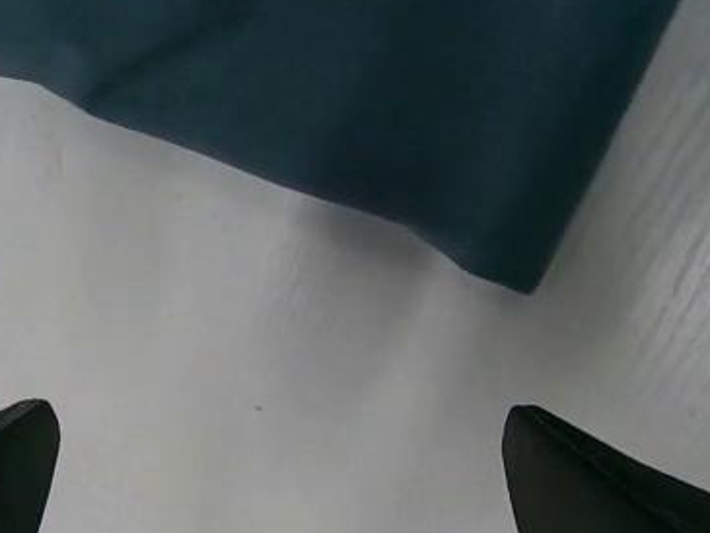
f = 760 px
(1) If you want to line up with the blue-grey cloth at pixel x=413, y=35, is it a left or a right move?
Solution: Right
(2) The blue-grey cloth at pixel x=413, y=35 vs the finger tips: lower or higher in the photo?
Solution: Higher
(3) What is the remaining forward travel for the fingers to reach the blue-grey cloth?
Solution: Approx. 3.4 inches
